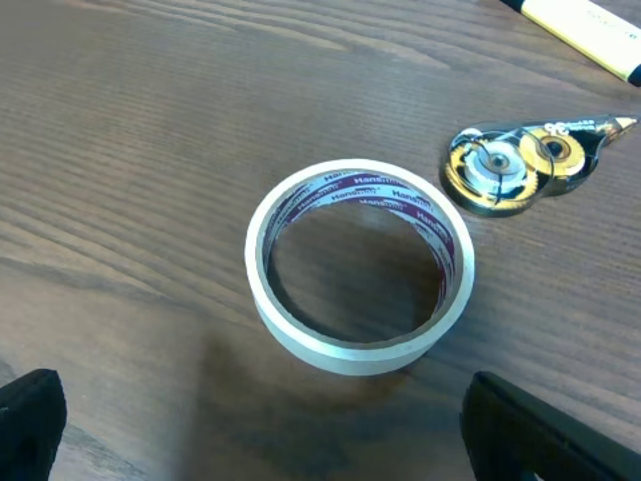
### On which side, left or right, of the fingers is the tape roll at pixel <370, 182>?
Looks like right.

### Determine the vertical component, in the gripper camera image, of the tape roll at pixel <370, 182>'s offset from the gripper's pointing line.
Should be 0.4 inches up.

### How far must the fingertips go to be at the yellow highlighter at pixel <613, 42>?
About 10.9 inches from the yellow highlighter at pixel <613, 42>.

### How far ahead, along the approach direction, is the tape roll at pixel <370, 182> from the gripper fingers?
Approximately 4.6 inches.

